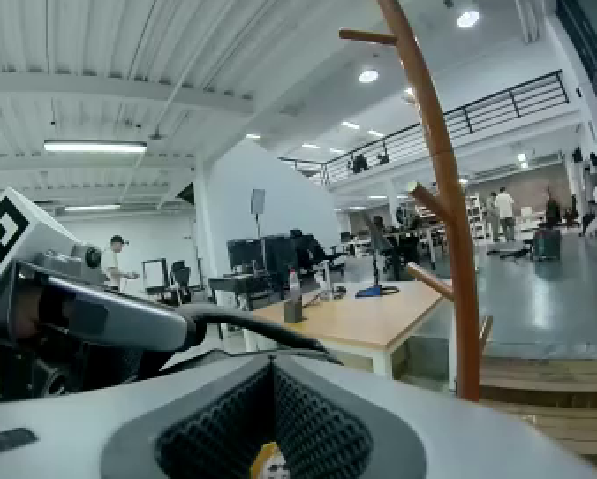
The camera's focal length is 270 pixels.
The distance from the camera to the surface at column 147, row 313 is 16.3 centimetres.
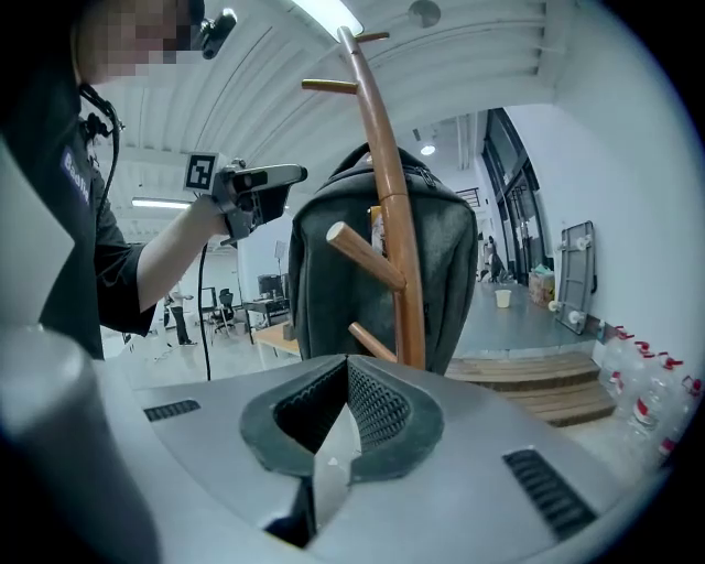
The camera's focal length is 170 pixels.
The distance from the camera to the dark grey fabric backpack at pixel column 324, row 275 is 22.3 centimetres.
